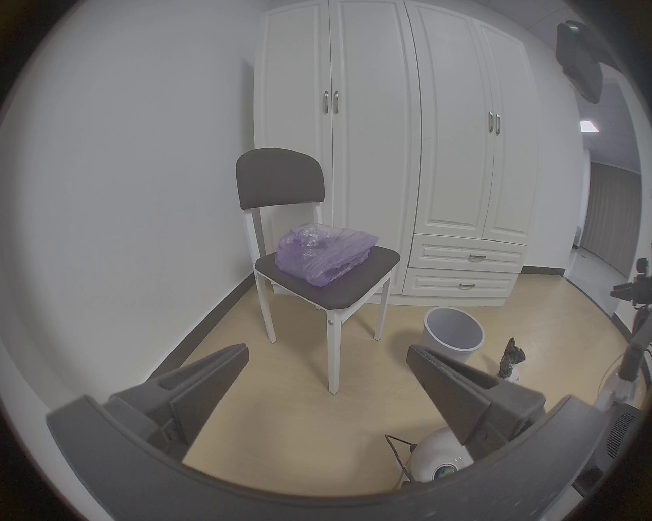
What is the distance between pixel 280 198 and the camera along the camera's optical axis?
592 mm

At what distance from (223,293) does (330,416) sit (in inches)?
32.85

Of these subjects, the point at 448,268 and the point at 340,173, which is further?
the point at 448,268

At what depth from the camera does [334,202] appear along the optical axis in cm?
81.5

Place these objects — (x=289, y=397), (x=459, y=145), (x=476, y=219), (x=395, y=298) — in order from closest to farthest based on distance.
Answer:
(x=289, y=397)
(x=459, y=145)
(x=476, y=219)
(x=395, y=298)

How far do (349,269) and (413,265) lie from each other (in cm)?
59.3

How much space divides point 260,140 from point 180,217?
52.9 centimetres

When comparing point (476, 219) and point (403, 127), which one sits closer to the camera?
point (403, 127)

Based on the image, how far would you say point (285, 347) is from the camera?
74.3cm

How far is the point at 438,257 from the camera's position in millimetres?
823

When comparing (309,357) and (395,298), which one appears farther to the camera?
(395,298)

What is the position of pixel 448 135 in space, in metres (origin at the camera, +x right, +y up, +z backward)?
(0.553, 0.567, -0.583)

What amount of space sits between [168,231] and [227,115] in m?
0.741

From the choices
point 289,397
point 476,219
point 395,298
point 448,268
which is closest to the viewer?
point 289,397

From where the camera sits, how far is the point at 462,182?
25.84 inches

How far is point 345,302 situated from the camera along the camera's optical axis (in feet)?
1.185

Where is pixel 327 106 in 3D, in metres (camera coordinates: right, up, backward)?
(0.008, 0.692, -0.629)

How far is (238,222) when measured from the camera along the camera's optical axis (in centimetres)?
104.1

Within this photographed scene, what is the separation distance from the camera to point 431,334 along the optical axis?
0.489 m

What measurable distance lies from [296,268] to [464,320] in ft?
2.170

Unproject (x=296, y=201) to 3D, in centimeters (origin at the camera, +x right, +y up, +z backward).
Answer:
(-11.2, 23.2, -65.8)

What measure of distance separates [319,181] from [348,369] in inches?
31.23

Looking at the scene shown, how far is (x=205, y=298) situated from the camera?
79.0 cm
